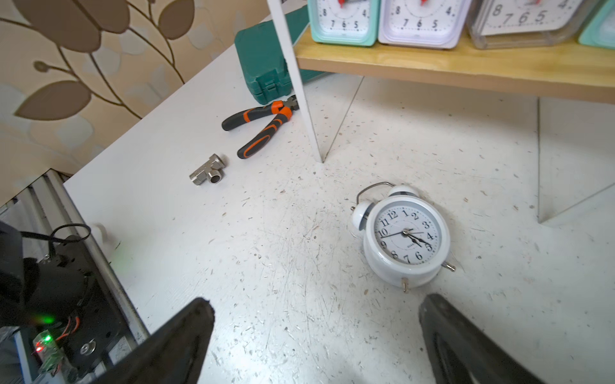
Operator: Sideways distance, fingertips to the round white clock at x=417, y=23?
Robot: Close to 0.075m right.
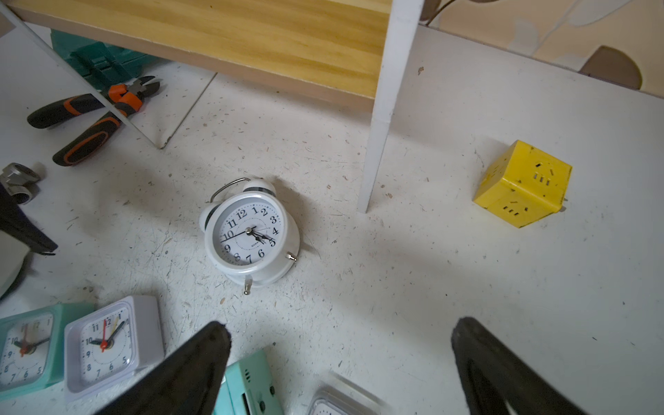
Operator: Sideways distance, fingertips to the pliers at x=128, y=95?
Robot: Close to 0.295m left.
